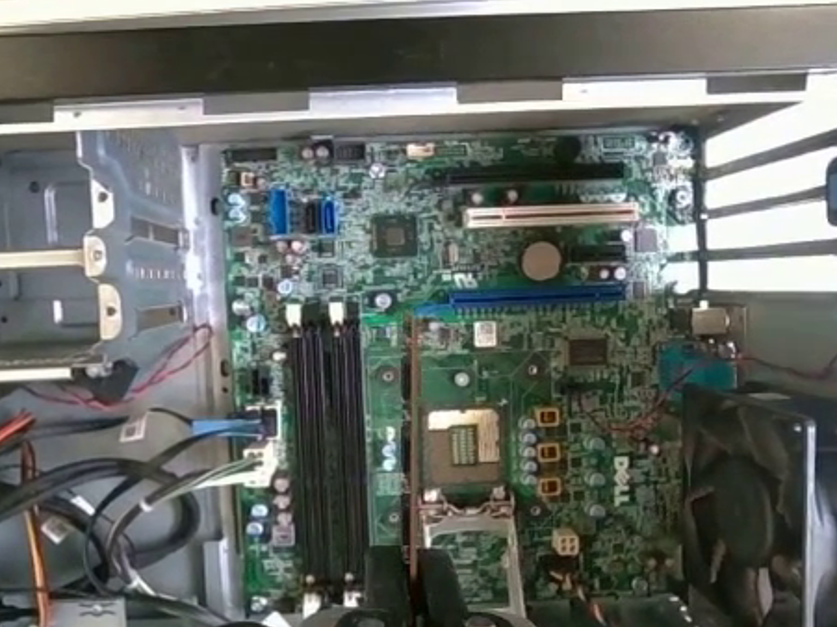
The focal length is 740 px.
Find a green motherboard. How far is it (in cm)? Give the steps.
Pixel: (451, 332)
Edge pixels: (233, 379), (664, 368)
Size in pixels = √((664 − 233)² + (379 − 368)²) = 431 px
Physical size ≈ 22.5 cm
Distance from the camera = focal length × physical size ÷ size in pixels = 740 × 22.5 ÷ 431 = 38.6 cm
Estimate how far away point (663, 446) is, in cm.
38.6
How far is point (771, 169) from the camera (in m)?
0.32
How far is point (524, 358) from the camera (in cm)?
38.1
